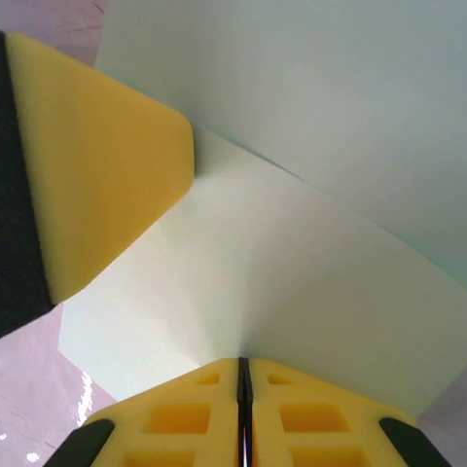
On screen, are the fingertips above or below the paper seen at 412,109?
In the photo, the fingertips are below the paper seen at 412,109.
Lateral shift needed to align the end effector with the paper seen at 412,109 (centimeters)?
Maybe 2.6 cm right.
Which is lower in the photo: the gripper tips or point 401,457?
Point 401,457 is lower in the photo.
